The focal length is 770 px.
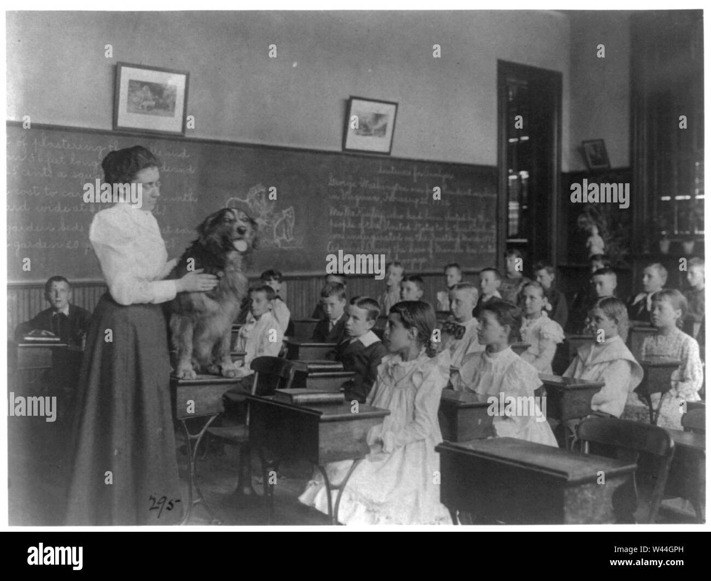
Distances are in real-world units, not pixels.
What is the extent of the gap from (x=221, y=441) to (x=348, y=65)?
231 centimetres

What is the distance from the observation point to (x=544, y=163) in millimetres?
5086

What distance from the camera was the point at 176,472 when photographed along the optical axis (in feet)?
11.1

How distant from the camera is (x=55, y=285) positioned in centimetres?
377

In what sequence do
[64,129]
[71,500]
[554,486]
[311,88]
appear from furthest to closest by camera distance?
[311,88]
[64,129]
[71,500]
[554,486]

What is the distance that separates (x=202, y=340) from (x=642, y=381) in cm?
215

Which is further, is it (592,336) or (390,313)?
(592,336)

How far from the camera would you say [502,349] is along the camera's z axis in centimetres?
367

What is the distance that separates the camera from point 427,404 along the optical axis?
333 cm

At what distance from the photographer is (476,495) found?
2662mm

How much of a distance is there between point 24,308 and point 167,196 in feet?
3.47

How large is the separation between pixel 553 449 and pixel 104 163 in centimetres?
232

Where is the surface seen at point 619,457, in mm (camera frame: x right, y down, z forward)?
(1073, 680, 3131)

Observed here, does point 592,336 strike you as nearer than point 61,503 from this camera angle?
No

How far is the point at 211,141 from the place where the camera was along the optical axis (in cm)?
447

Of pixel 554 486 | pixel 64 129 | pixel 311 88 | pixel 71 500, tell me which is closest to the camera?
pixel 554 486

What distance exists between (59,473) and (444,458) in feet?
5.62

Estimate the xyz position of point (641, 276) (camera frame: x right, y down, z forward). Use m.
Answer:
(1.88, -0.09, 5.04)

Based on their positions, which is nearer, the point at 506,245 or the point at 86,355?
the point at 86,355

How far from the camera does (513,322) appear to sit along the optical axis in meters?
3.86

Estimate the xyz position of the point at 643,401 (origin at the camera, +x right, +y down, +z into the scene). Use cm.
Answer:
(144, 55, 386)

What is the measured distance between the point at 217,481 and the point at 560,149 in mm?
2920

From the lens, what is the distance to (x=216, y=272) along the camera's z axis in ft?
11.8
